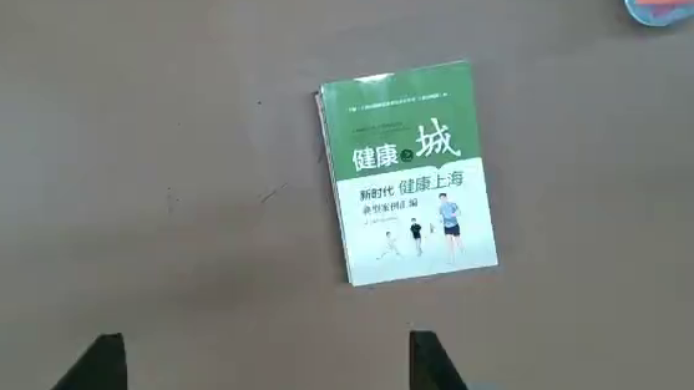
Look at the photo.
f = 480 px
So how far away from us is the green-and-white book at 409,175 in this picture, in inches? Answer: 22.1
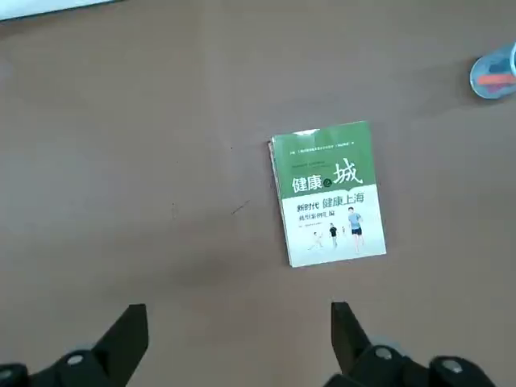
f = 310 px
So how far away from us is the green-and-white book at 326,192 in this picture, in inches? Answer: 22.0
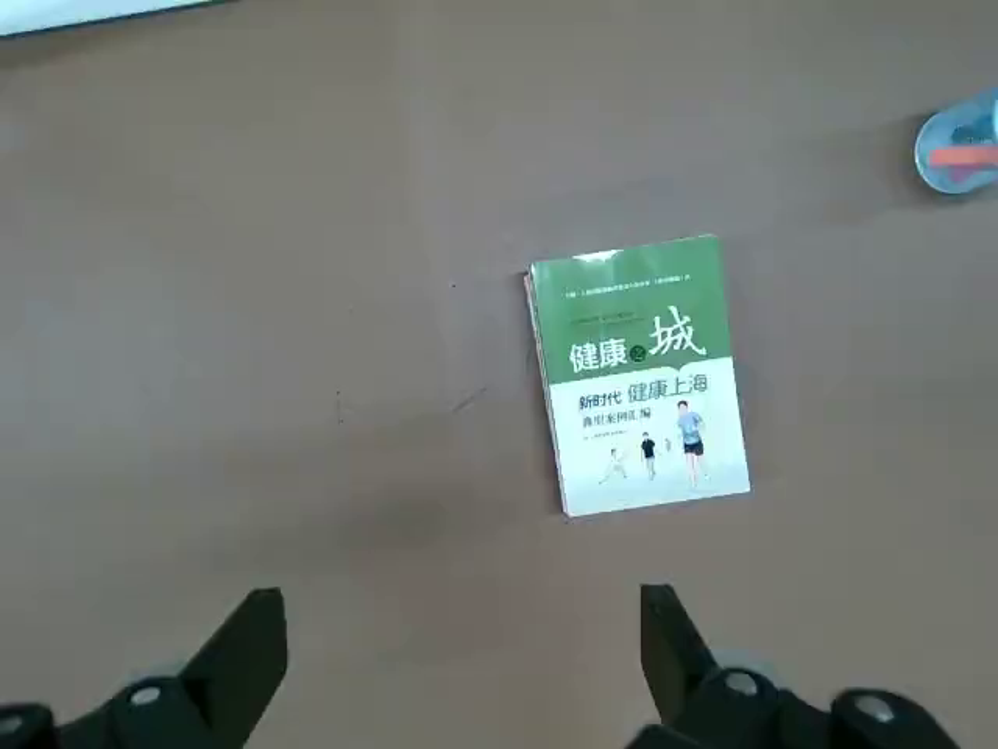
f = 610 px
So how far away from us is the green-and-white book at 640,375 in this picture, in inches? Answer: 22.0
